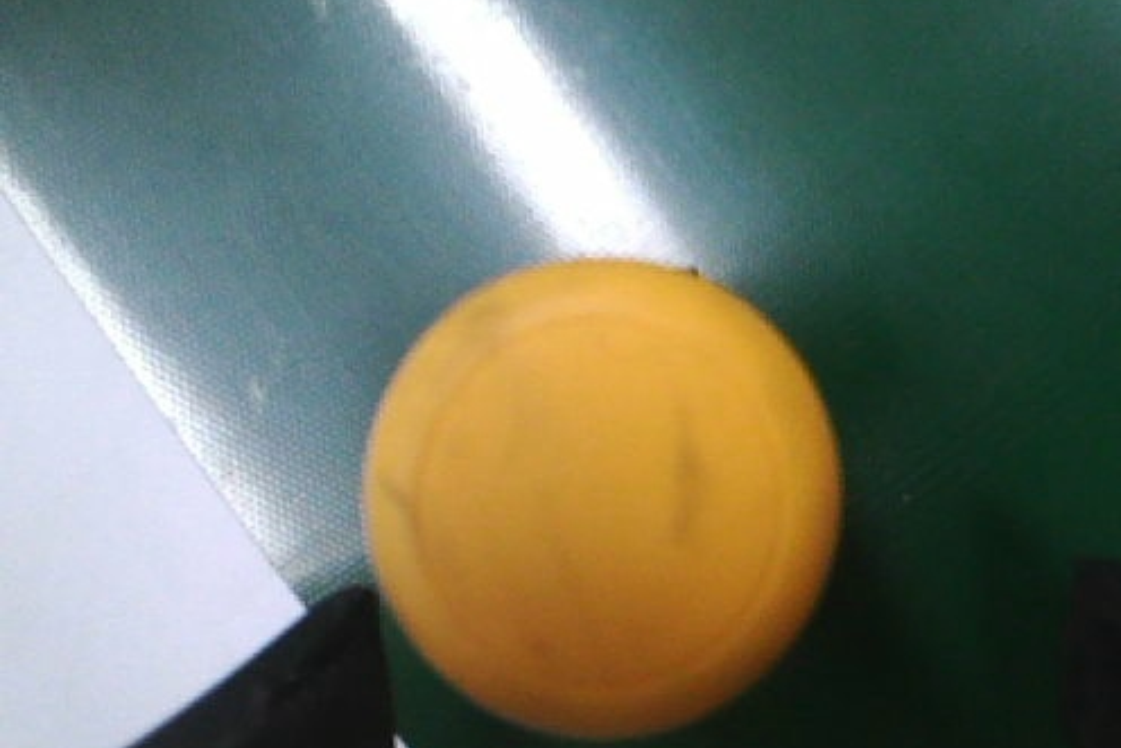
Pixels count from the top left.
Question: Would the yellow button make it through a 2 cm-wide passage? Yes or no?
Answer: No

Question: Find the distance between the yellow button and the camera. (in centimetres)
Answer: About 10.5 cm

